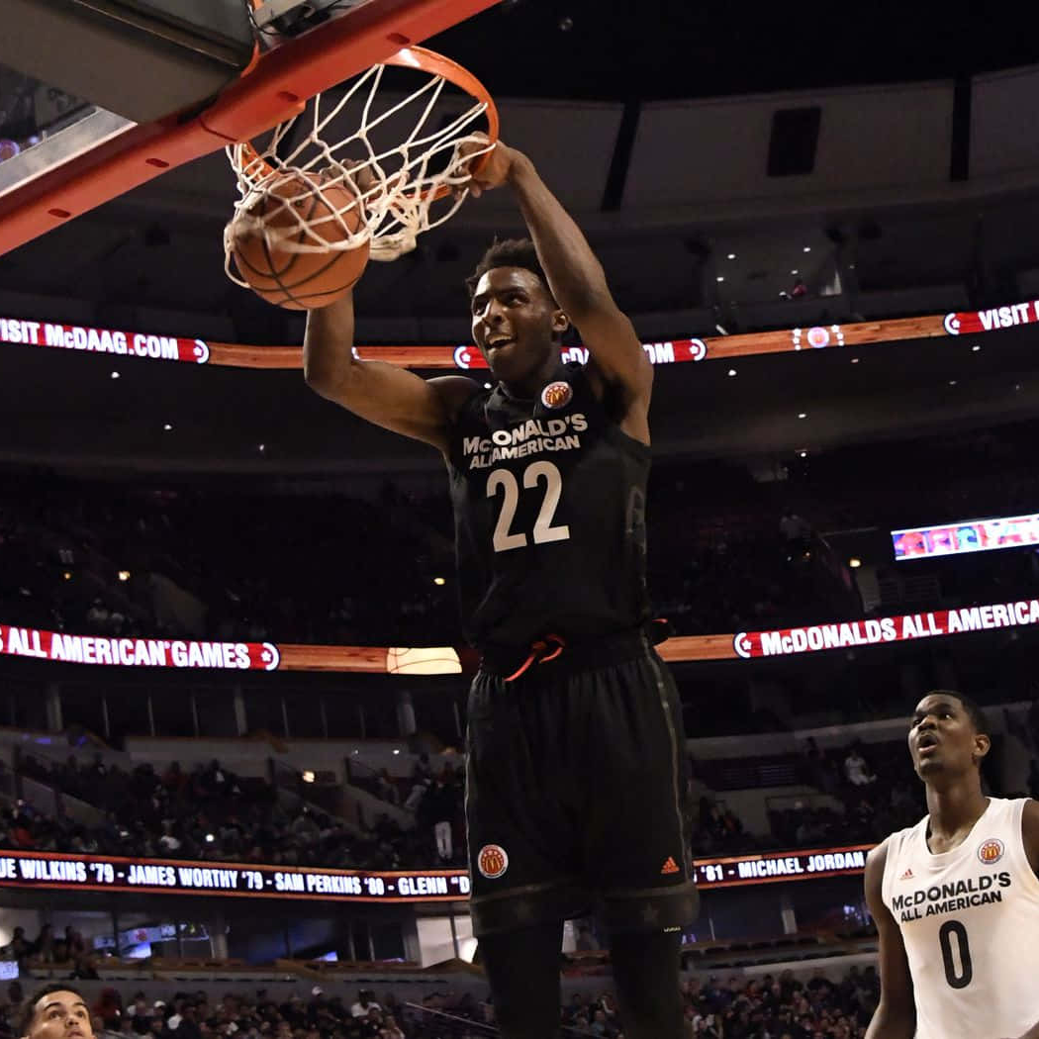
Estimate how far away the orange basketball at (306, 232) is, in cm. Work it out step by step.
Opposite edges: (225, 240), (369, 240)
Real size ≈ 30.3 cm
Apparent size = 369 - 225 = 144 px
Focal length ≈ 1740 px
Distance = focal length · real size / apparent size = 1740 · 30.3 / 144 = 366.1 cm
